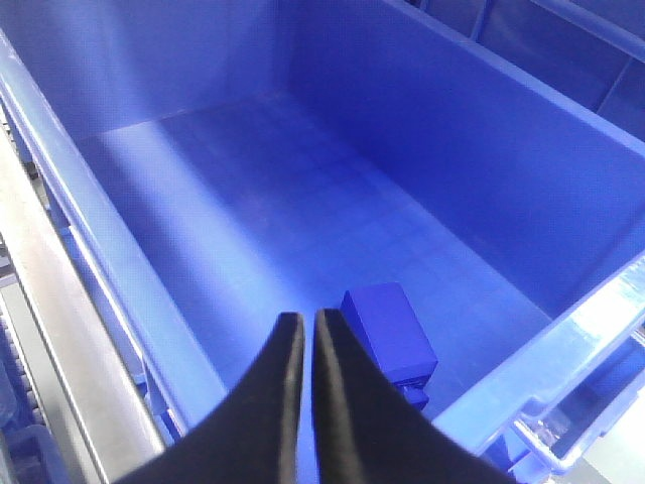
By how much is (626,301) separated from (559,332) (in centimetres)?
4.3

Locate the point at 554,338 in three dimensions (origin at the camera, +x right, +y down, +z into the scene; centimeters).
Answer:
(10.2, 5.0, 20.8)

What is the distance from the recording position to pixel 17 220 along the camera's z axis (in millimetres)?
385

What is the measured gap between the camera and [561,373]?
7.69 inches

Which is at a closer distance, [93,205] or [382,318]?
[93,205]

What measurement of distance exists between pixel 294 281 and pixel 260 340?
6.4 cm

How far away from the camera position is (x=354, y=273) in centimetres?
42.8

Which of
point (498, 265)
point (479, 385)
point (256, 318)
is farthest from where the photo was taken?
point (498, 265)

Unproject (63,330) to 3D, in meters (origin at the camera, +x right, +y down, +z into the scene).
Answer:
(-0.155, 0.070, 0.316)

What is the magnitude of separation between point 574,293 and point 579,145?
12.1cm

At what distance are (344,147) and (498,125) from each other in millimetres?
189

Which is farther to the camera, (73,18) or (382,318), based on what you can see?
(73,18)

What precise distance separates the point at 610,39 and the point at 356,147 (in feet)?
0.890

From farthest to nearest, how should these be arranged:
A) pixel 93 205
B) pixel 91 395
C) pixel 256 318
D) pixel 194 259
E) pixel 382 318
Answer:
pixel 194 259 > pixel 256 318 > pixel 382 318 > pixel 91 395 > pixel 93 205

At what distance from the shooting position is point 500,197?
1.401 feet

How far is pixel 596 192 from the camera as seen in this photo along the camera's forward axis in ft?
1.187

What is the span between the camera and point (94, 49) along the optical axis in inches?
17.99

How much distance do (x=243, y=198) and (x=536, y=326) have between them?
11.10 inches

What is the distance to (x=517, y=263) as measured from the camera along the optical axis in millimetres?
434

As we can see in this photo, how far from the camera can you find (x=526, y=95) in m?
0.378

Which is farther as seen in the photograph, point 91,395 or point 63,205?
point 91,395

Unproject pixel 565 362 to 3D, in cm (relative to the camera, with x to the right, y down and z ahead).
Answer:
(10.2, 5.7, 19.9)

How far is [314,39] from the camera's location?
55.2 centimetres
